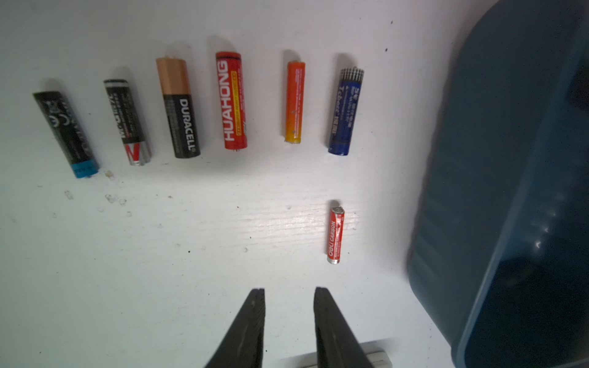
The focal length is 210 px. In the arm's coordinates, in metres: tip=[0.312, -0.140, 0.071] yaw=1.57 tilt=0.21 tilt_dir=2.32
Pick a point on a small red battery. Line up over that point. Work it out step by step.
Small red battery: at (230, 74)
Spot straight below the gripper: (279, 226)
Gap right in the picture ≈ -0.024 m
Gap up in the picture ≈ 0.094 m
Picture right, in the arm's axes = (cos(yaw), sin(yaw)) = (cos(1.57), sin(1.57)) = (0.001, 1.000)
Picture up, in the arm's axes = (-sin(yaw), cos(yaw)) = (-1.000, 0.001)
Move = gap right × picture right + gap up × picture up = -0.024 × (0.001, 1.000) + 0.094 × (-1.000, 0.001) = (-0.094, -0.024) m
Goal = tip + move = (0.312, -0.140) + (-0.094, -0.024) = (0.218, -0.164) m
Distance to move = √((-0.094)² + (-0.024)²) = 0.097 m
Already lined up (within 0.02 m)? 0.097 ≥ 0.02, so no
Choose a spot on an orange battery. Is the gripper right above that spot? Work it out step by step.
Orange battery: at (295, 82)
Spot straight below the gripper: (279, 226)
Gap right in the picture ≈ 0.010 m
Gap up in the picture ≈ 0.091 m
Picture right, in the arm's axes = (cos(yaw), sin(yaw)) = (cos(1.57), sin(1.57)) = (0.001, 1.000)
Picture up, in the arm's axes = (-sin(yaw), cos(yaw)) = (-1.000, 0.001)
Move = gap right × picture right + gap up × picture up = 0.010 × (0.001, 1.000) + 0.091 × (-1.000, 0.001) = (-0.091, 0.010) m
Goal = tip + move = (0.312, -0.140) + (-0.091, 0.010) = (0.221, -0.130) m
Distance to move = √((-0.091)² + 0.010²) = 0.092 m
Lined up (within 0.02 m)? 0.092 ≥ 0.02, so no
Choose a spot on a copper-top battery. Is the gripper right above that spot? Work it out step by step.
Copper-top battery: at (172, 72)
Spot straight below the gripper: (279, 226)
Gap right in the picture ≈ -0.052 m
Gap up in the picture ≈ 0.094 m
Picture right, in the arm's axes = (cos(yaw), sin(yaw)) = (cos(1.57), sin(1.57)) = (0.001, 1.000)
Picture up, in the arm's axes = (-sin(yaw), cos(yaw)) = (-1.000, 0.001)
Move = gap right × picture right + gap up × picture up = -0.052 × (0.001, 1.000) + 0.094 × (-1.000, 0.001) = (-0.094, -0.052) m
Goal = tip + move = (0.312, -0.140) + (-0.094, -0.052) = (0.218, -0.192) m
Distance to move = √((-0.094)² + (-0.052)²) = 0.107 m
Lined up (within 0.02 m)? 0.107 ≥ 0.02, so no
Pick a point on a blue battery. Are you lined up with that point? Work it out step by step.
Blue battery: at (352, 74)
Spot straight below the gripper: (279, 226)
Gap right in the picture ≈ 0.043 m
Gap up in the picture ≈ 0.095 m
Picture right, in the arm's axes = (cos(yaw), sin(yaw)) = (cos(1.57), sin(1.57)) = (0.001, 1.000)
Picture up, in the arm's axes = (-sin(yaw), cos(yaw)) = (-1.000, 0.001)
Move = gap right × picture right + gap up × picture up = 0.043 × (0.001, 1.000) + 0.095 × (-1.000, 0.001) = (-0.095, 0.043) m
Goal = tip + move = (0.312, -0.140) + (-0.095, 0.043) = (0.217, -0.097) m
Distance to move = √((-0.095)² + 0.043²) = 0.104 m
Lined up (within 0.02 m)? 0.104 ≥ 0.02, so no
